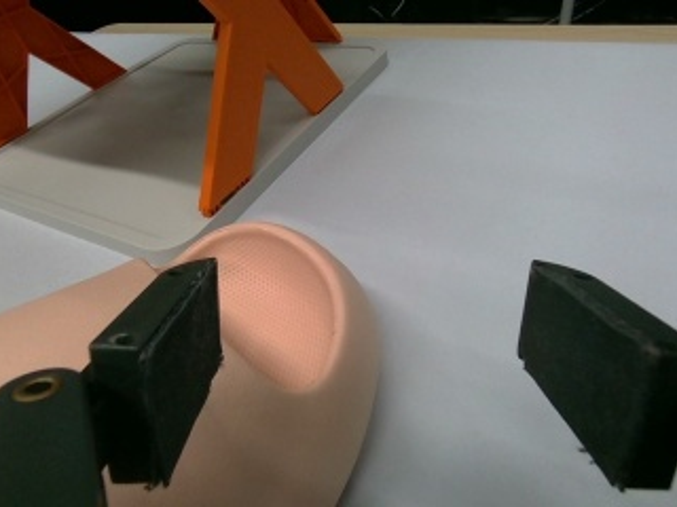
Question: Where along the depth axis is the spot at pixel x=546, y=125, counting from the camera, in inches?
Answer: 10.7

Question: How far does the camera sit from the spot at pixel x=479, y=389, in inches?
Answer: 6.3

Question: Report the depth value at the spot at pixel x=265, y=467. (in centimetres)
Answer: 11.0

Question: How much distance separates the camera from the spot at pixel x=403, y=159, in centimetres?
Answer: 26.9

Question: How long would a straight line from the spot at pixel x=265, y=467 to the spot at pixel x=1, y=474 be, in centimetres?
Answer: 7.3

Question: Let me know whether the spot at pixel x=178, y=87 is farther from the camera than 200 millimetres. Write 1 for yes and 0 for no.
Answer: 1

